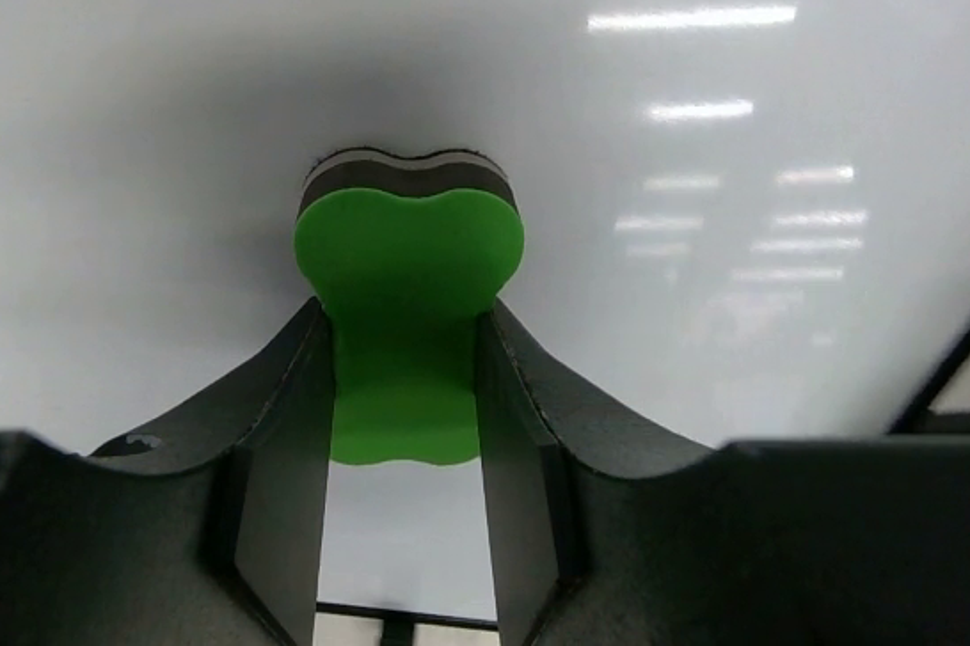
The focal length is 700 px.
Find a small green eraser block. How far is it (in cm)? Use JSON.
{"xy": [407, 242], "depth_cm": 12.7}
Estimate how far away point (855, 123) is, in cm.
12.9
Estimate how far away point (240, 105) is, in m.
0.14
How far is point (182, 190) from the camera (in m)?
0.15
